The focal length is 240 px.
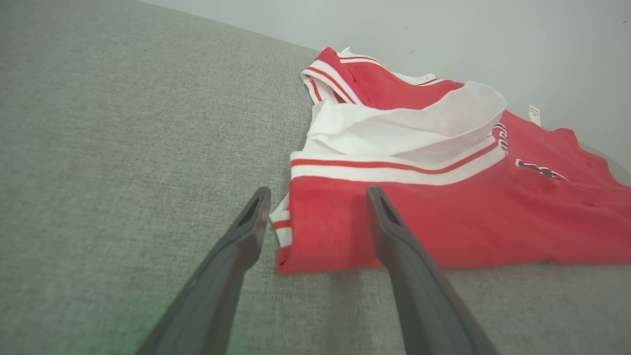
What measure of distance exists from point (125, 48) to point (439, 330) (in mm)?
249

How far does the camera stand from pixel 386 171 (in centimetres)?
13.6

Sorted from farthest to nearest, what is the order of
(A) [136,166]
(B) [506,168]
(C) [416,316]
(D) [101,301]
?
(B) [506,168]
(A) [136,166]
(D) [101,301]
(C) [416,316]

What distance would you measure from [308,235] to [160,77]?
0.488ft

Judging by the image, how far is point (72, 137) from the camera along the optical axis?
0.370ft

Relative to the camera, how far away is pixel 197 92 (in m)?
0.157

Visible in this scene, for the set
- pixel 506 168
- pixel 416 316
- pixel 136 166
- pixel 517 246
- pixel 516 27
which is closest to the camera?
pixel 416 316

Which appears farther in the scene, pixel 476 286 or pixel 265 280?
pixel 476 286

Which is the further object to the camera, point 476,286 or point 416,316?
point 476,286

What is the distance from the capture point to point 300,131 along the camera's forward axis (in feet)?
0.530

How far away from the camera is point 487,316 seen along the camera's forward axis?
119mm

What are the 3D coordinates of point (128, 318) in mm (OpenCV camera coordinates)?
(-66, 45, 81)

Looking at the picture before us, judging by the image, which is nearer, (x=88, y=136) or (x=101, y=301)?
(x=101, y=301)

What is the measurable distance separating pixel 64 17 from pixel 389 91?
0.287 meters

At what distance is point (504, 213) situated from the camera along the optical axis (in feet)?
0.487

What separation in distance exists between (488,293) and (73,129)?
23.3 cm

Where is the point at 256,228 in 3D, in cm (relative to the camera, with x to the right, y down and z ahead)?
(-2.2, 1.4, 8.7)

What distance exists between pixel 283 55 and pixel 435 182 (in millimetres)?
190

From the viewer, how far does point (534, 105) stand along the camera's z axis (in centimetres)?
54.3

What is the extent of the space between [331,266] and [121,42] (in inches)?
8.95

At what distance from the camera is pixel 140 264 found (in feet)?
0.298

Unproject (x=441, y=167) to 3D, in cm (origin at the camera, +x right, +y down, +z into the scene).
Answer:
(8.0, -1.3, 15.3)

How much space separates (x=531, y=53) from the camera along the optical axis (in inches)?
18.11
